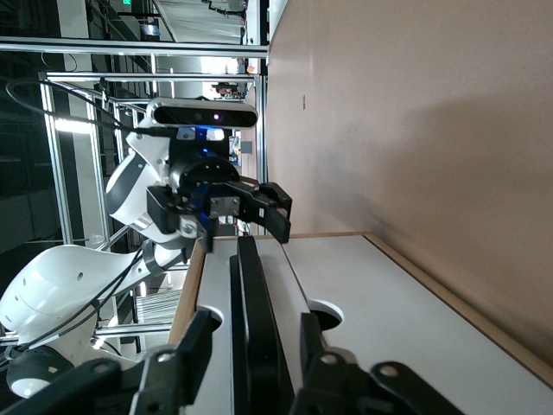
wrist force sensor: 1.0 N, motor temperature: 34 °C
Between the spot at pixel [480, 70] and the spot at pixel [181, 130], how far is it? Report lengths in centimetres. Digits only.
Answer:
25.5
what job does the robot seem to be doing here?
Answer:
hard to tell, maybe just moving over a table
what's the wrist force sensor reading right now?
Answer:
the wrist force sensor reads 1.0 N.
The spot at pixel [181, 130] — depth? Report lengths in centimetres. Digits only.
Answer:
33.1
What's the as-the-crow-flies distance from the spot at pixel [446, 129] to the spot seen at [255, 303]? Report lengths in centimetres. Digits only.
Answer:
19.5
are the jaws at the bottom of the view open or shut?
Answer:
open
How far does the camera sit from the spot at pixel [308, 62]? Report lengths in centimetres. Digits only.
Answer:
67.2
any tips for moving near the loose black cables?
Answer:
go slowly and don't snag them
